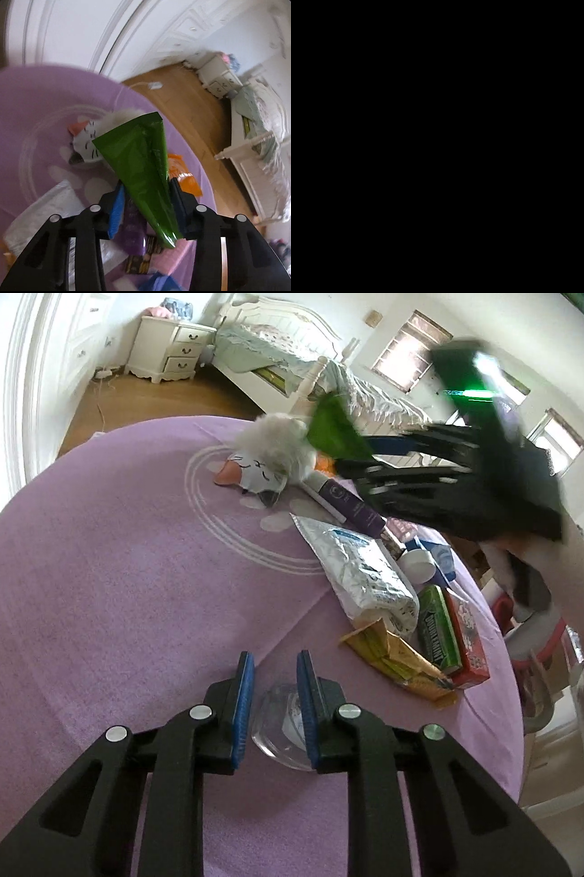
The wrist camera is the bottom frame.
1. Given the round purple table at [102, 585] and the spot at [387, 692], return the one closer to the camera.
round purple table at [102, 585]
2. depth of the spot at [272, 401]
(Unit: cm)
141.8
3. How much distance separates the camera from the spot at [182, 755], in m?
0.057
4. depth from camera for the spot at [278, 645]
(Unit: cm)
14.2
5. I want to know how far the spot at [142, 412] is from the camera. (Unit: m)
1.252
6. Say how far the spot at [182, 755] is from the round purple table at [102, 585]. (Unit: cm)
9.2
